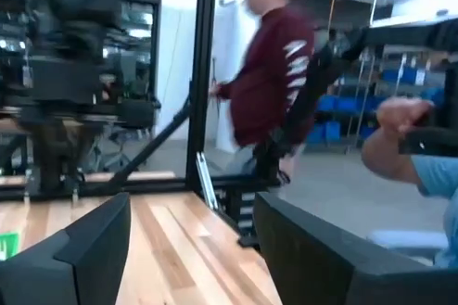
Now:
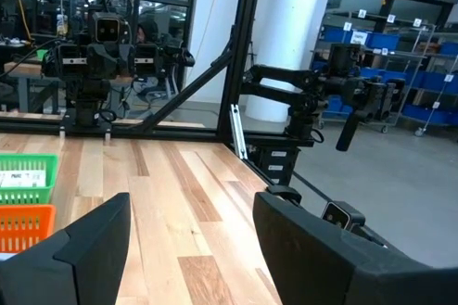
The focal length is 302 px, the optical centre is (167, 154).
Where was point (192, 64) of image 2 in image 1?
[159, 107]
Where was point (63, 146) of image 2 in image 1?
[28, 214]
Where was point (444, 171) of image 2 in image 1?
[405, 187]
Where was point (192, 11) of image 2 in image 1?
[156, 56]
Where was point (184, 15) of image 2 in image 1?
[149, 58]
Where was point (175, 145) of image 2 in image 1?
[145, 199]
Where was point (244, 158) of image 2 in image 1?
[214, 208]
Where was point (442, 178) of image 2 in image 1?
[405, 194]
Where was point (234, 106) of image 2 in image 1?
[199, 154]
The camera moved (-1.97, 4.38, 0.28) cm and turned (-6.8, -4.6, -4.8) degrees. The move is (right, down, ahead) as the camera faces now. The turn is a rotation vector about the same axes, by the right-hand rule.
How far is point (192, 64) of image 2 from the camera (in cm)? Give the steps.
In image 1: (159, 107)
Lens distortion: small
Corrected for the turn = (159, 107) rotated by (6.8, 4.6, 4.8) degrees = (189, 70)
Shift in y = 70 − 64 = 6 px, too small to triangulate
Depth ≈ 194.8 cm
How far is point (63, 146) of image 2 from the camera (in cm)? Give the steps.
In image 1: (28, 214)
Lens distortion: small
Corrected for the turn = (28, 214) rotated by (6.8, 4.6, 4.8) degrees = (55, 166)
Shift in y = 166 − 146 = 20 px
Pixels from centre = 166 − 154 = 12 px
Depth = (focal length × move down − pixels from centre × move ahead) / shift = (302 × 4.38 − 12 × 0.28) / 20 = (1322.76 − 3.36) / 20 = 1319.4 / 20 = 66.0 cm
